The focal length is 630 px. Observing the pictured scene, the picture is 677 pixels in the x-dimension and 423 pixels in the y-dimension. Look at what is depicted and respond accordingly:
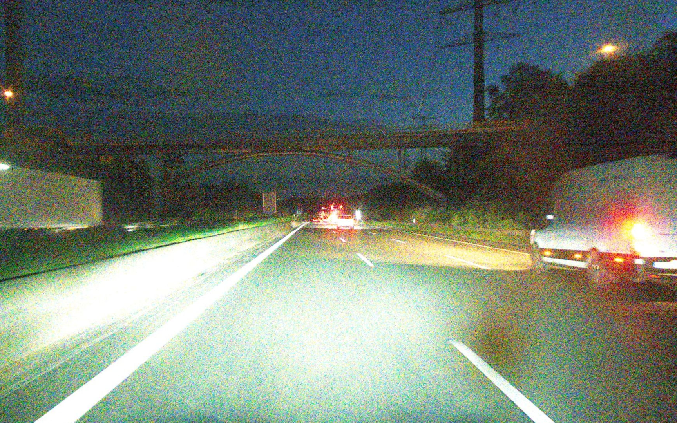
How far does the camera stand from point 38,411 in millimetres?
4858

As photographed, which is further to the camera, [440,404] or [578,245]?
[578,245]

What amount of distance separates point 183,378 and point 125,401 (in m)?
0.75

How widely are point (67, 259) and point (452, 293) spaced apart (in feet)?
23.6

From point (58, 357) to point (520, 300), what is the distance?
321 inches

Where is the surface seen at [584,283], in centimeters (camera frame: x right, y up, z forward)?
(579, -161, 1495)

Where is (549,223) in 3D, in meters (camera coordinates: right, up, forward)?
(5.47, -0.29, 16.44)

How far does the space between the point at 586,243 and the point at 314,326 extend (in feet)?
28.0

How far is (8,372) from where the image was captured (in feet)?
19.4

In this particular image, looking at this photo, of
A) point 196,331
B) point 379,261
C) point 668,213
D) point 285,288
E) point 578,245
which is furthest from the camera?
point 379,261

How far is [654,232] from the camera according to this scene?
11721 mm

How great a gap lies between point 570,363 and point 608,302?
541 cm

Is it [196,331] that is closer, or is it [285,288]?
[196,331]

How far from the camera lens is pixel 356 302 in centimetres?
1120

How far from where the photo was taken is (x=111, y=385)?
5568 mm

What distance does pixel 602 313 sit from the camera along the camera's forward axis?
10374mm

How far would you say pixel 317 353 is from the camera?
280 inches

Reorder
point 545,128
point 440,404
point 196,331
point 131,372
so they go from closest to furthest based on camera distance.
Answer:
point 440,404
point 131,372
point 196,331
point 545,128

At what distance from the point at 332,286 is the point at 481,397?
8445 millimetres

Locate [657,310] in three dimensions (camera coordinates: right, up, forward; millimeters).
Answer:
(5365, -1583, 10709)

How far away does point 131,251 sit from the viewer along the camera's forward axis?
11.2 metres

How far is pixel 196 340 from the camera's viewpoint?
25.0 ft
